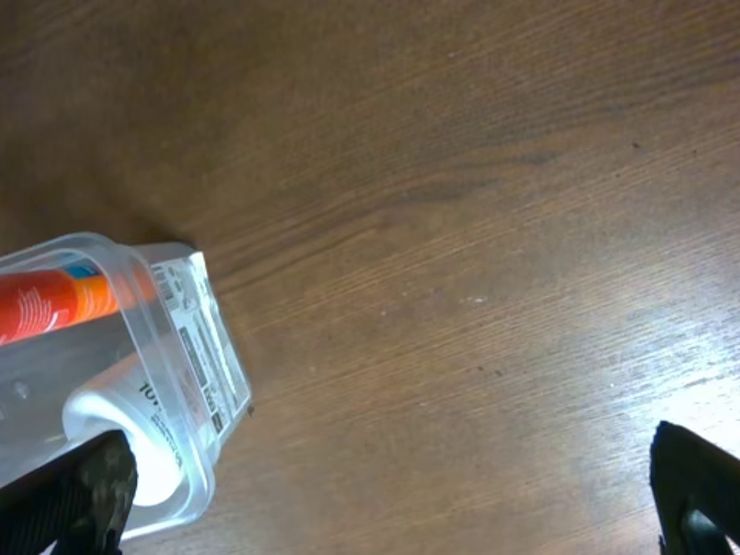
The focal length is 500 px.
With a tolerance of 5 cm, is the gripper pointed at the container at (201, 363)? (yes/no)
no
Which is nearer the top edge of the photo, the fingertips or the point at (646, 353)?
the point at (646, 353)
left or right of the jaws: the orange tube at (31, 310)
left
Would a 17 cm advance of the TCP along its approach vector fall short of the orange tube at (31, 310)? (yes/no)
no
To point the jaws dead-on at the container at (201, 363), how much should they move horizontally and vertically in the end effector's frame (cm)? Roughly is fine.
9 cm to the left, 7 cm down
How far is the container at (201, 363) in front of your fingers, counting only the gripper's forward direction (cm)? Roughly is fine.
about 14 cm
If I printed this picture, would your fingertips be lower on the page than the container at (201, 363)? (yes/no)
yes
